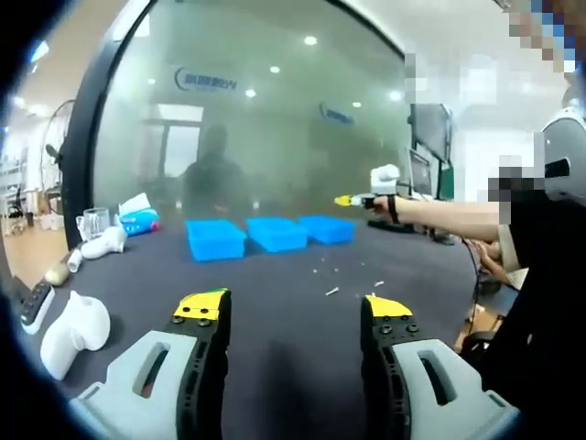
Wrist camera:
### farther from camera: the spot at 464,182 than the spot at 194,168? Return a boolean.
True

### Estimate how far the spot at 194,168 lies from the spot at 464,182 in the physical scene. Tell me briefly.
They're about 209.4 cm apart.

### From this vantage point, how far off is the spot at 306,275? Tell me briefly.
Its depth is about 35.3 cm.

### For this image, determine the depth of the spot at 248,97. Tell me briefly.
62.7 cm from the camera.

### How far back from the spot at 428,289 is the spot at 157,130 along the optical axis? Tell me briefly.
18.3 cm more distance.

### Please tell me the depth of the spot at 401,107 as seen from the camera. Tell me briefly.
About 119.0 cm.

